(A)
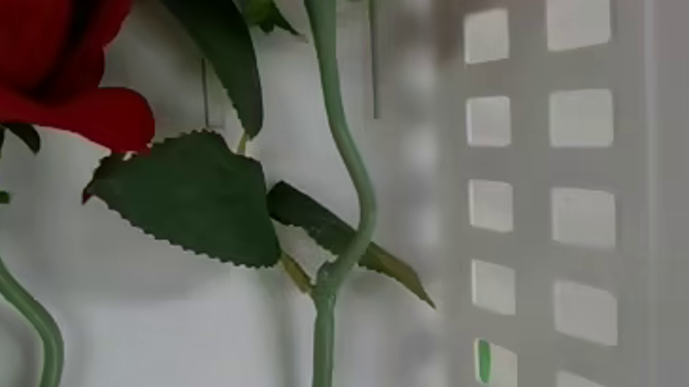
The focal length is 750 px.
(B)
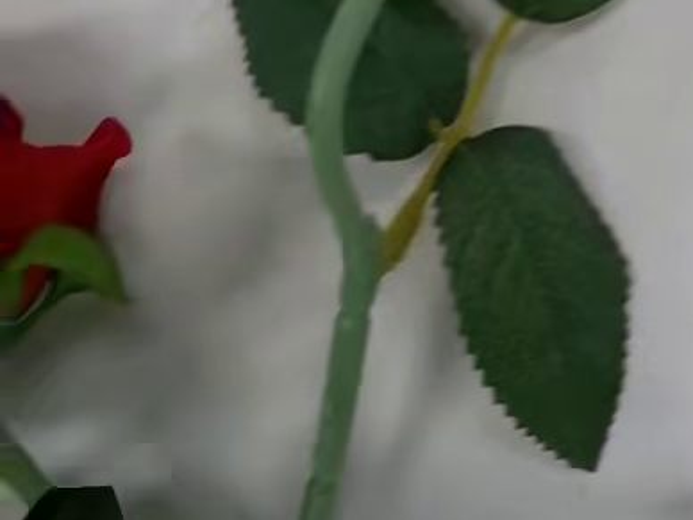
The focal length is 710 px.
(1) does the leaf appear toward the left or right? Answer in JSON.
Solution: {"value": "right"}
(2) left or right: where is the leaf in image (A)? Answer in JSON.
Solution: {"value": "left"}
